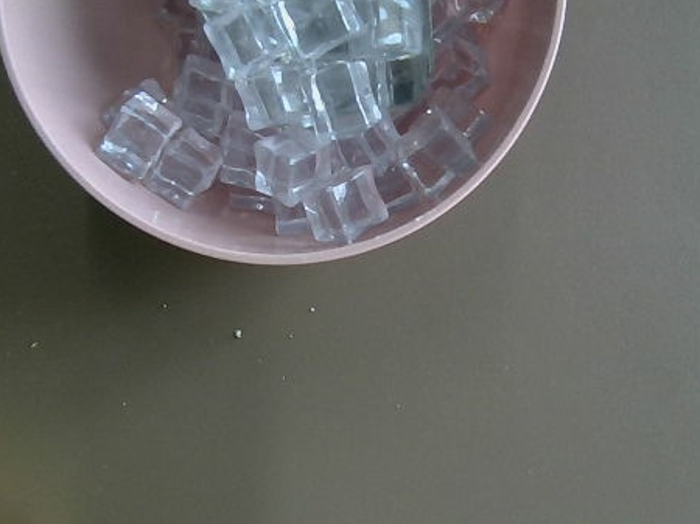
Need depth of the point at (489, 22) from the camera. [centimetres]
30.4 centimetres
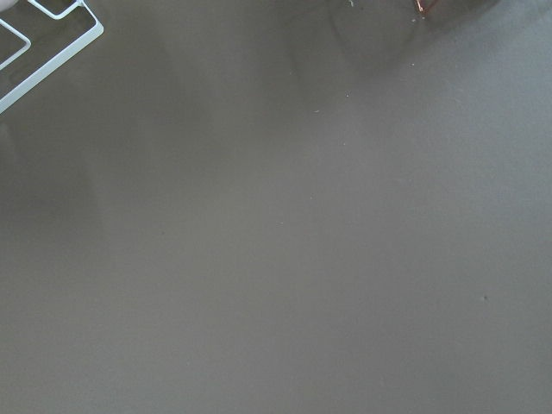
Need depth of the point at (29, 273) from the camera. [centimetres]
35.6 centimetres
